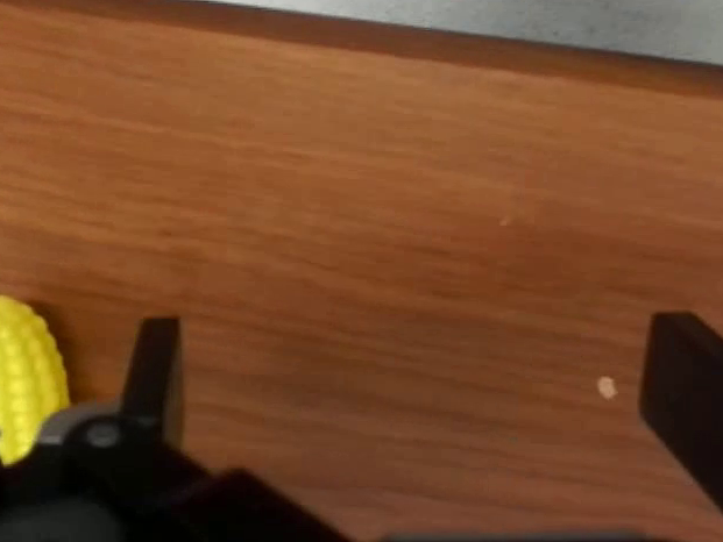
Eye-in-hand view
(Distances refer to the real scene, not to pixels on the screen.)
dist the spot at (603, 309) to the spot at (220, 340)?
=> 3.9 in
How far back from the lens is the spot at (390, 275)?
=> 8.7 in
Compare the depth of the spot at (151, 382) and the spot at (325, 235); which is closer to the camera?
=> the spot at (151, 382)
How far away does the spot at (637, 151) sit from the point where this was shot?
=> 8.5 in
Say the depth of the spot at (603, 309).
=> 8.8 in
